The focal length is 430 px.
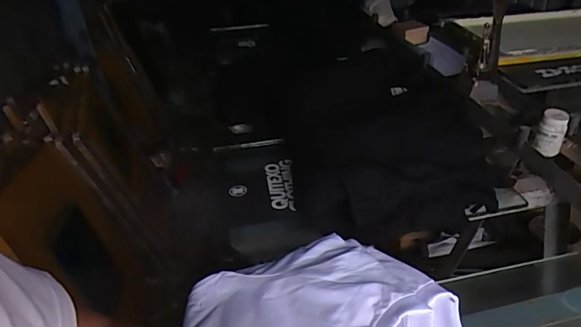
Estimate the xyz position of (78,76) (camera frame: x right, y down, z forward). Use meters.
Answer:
(-0.849, -0.342, 1.905)

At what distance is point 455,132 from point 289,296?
0.46 meters

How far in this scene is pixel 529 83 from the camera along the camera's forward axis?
159.5cm

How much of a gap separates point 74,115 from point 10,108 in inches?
7.32

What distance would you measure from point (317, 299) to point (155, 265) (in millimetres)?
1532

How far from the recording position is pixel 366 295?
0.57 m

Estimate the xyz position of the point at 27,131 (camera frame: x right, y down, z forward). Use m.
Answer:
(-0.870, -0.098, 1.574)

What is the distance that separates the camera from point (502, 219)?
2.22m

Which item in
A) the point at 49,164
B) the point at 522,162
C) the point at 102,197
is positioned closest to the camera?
the point at 522,162

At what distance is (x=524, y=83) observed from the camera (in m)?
1.58

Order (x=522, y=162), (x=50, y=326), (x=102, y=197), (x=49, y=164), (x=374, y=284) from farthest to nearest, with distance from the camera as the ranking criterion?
1. (x=102, y=197)
2. (x=49, y=164)
3. (x=522, y=162)
4. (x=374, y=284)
5. (x=50, y=326)

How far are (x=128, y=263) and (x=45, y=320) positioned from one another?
5.396 ft

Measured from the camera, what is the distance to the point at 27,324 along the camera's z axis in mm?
278

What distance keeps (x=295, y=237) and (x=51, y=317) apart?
527 mm

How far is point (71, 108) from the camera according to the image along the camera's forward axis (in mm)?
1712

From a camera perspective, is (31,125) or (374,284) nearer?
(374,284)

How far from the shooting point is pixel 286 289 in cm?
61.5

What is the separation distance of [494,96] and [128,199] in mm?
1522

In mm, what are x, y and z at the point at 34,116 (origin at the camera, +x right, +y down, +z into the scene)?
(-865, -152, 1613)

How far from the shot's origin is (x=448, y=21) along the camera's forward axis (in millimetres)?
2585

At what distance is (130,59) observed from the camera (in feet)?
8.28

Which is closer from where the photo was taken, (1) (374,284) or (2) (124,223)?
(1) (374,284)

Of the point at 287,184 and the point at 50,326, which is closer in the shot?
the point at 50,326
